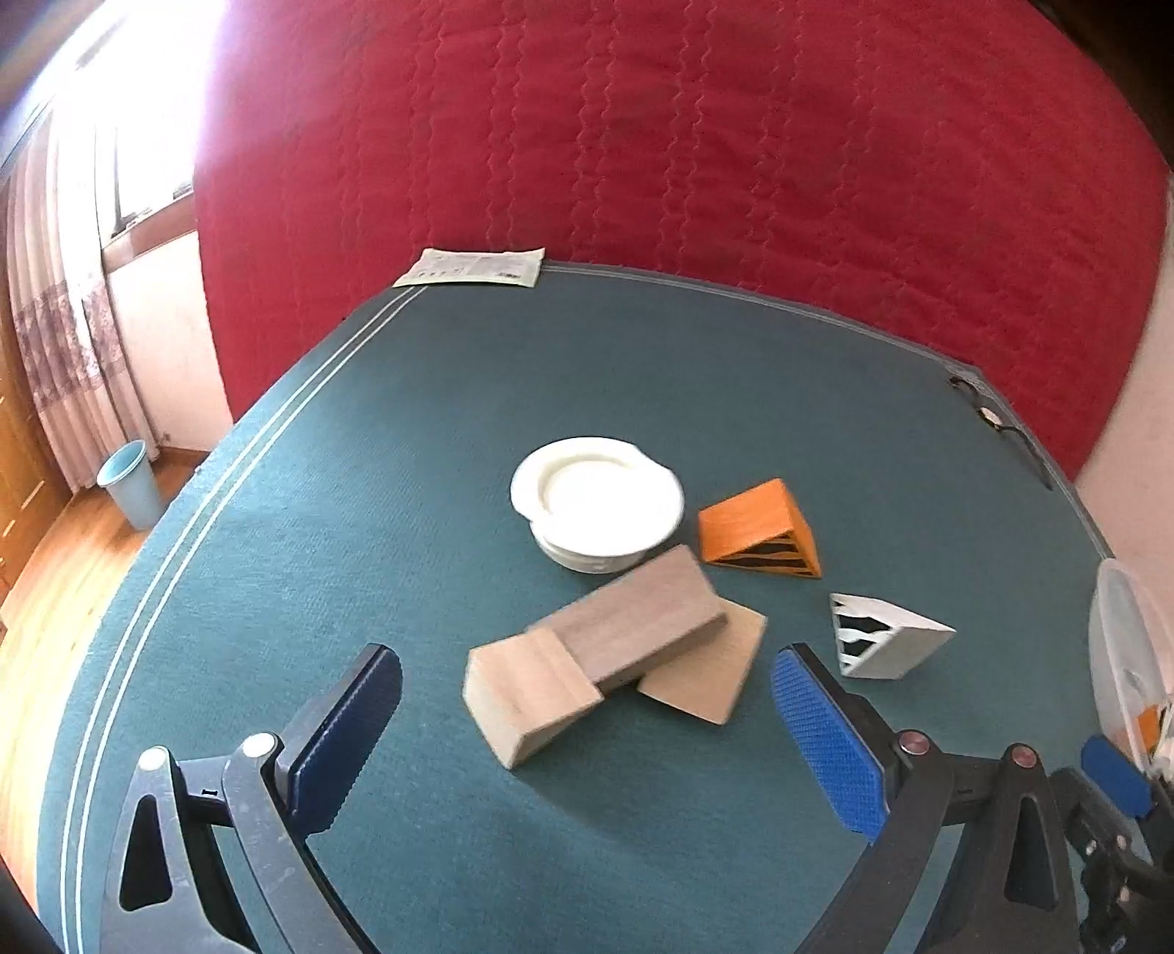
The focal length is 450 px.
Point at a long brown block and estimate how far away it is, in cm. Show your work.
Location: (662, 607)
Edges: (611, 582), (656, 665)
Size in the image = √((656 − 611)² + (665 − 582)²) = 94 px
True size ≈ 3.0 cm
Distance from the camera = focal length × true size ÷ size in the image = 450 × 3.0 ÷ 94 = 14.4 cm
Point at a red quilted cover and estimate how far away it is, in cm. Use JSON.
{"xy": [687, 157], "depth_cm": 37.3}
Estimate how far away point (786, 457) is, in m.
0.245
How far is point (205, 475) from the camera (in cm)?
19.1
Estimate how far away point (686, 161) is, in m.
0.377
